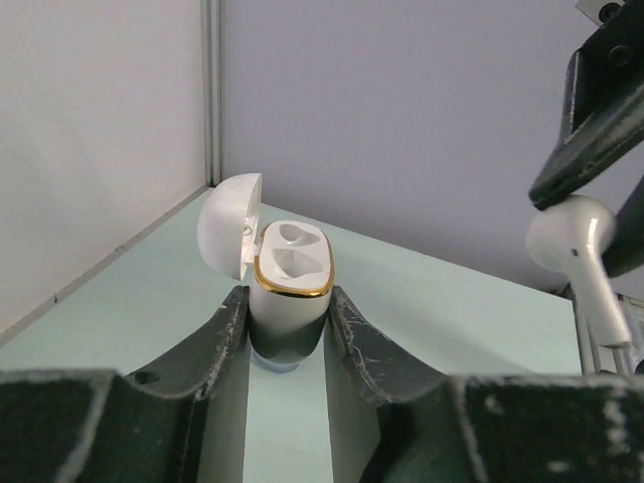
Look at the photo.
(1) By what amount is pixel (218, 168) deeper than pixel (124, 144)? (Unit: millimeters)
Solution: about 263 millimetres
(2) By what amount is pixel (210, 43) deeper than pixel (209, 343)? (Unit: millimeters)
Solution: about 680 millimetres
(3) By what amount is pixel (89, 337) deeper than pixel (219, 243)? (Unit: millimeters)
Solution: about 438 millimetres
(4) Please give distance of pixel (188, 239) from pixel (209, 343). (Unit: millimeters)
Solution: about 687 millimetres
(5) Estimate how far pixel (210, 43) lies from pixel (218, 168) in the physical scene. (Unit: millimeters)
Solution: about 253 millimetres
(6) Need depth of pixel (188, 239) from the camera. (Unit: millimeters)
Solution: about 748 millimetres
